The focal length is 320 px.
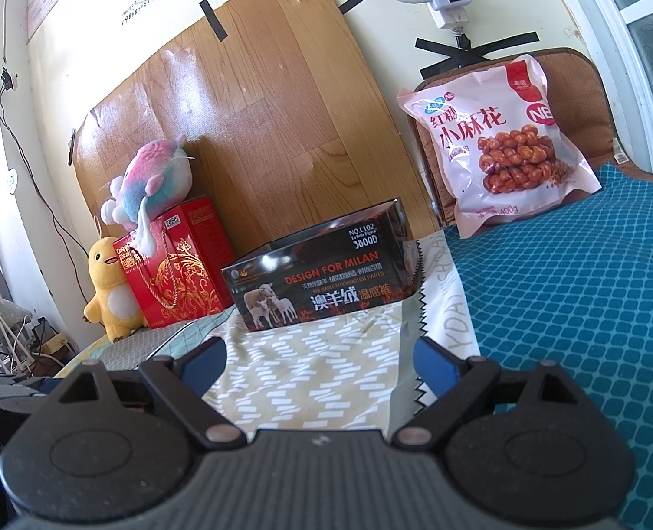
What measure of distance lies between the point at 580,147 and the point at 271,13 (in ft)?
1.868

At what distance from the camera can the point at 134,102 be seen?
1.786 feet

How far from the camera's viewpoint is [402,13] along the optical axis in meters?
0.398

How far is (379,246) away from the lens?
292 millimetres

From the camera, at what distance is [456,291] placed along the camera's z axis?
25.0cm

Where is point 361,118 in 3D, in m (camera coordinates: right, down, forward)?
(0.055, -0.223, 0.459)

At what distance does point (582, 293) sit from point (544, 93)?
33.3cm

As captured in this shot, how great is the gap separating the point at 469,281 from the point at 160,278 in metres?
0.507

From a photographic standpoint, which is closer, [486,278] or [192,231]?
[486,278]

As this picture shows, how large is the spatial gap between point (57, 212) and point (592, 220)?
114.8 cm

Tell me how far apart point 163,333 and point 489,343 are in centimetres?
52.0

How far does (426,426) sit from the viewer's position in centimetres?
6.1

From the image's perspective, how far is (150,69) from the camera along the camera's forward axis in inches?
20.15

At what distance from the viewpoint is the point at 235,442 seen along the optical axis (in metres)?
0.056

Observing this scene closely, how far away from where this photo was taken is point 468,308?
227 millimetres

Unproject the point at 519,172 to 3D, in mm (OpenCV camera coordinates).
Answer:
(232, -111, 328)

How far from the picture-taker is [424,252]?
404 mm

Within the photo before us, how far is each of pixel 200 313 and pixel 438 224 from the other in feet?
1.418

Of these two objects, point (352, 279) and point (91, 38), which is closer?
point (352, 279)

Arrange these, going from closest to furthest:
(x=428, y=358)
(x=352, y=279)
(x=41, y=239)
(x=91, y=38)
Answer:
(x=428, y=358) < (x=352, y=279) < (x=91, y=38) < (x=41, y=239)

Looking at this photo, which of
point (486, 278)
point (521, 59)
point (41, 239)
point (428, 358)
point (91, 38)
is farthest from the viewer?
point (41, 239)

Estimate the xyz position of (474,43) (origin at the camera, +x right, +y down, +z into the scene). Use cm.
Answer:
(24.0, -35.4, 38.9)

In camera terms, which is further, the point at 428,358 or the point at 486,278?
the point at 486,278
